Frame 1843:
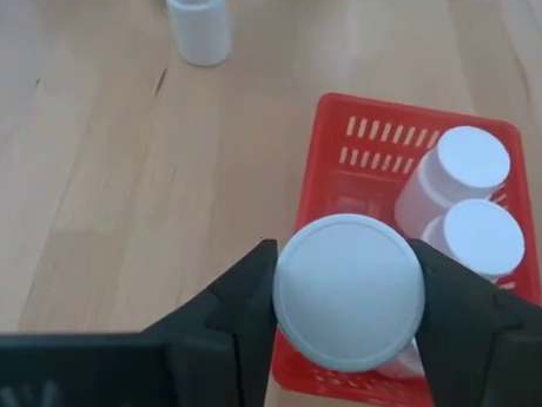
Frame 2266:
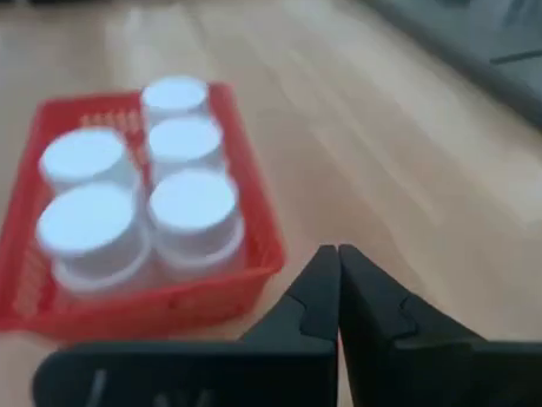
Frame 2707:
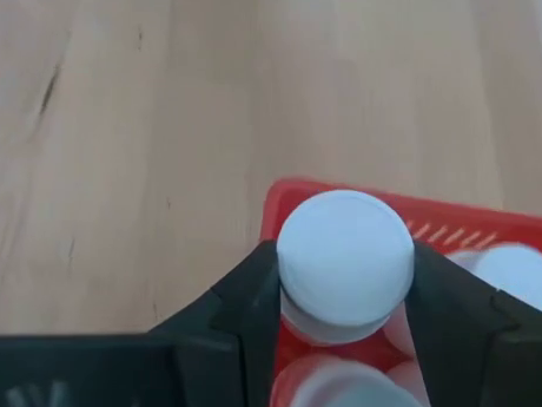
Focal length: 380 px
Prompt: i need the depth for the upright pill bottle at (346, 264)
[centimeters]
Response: About 9.2 cm.

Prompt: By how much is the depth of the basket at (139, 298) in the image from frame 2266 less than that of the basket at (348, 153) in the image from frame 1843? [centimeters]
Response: 9.0 cm.

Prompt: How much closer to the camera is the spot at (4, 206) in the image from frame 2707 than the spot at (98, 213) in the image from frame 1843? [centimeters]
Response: 6.8 cm.

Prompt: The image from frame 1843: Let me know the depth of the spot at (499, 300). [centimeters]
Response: About 6.9 cm.

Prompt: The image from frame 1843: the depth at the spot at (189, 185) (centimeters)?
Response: About 24.6 cm.

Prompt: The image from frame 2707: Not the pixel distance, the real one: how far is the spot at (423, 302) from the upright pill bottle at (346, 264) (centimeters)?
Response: About 2.0 cm.

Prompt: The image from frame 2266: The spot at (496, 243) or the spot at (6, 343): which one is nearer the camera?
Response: The spot at (6, 343).

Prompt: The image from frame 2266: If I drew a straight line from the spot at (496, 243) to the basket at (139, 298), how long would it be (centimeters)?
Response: About 20.2 cm.

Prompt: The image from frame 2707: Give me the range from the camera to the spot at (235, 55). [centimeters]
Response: About 20.5 cm.

